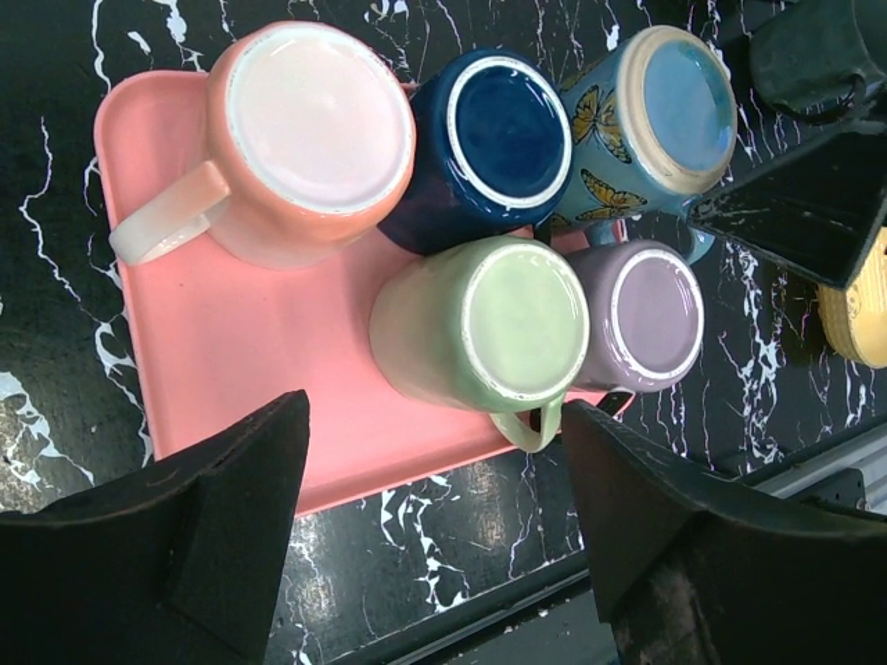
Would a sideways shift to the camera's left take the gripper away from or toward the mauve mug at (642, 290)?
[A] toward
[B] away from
[B]
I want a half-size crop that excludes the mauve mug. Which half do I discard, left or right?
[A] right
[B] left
[A]
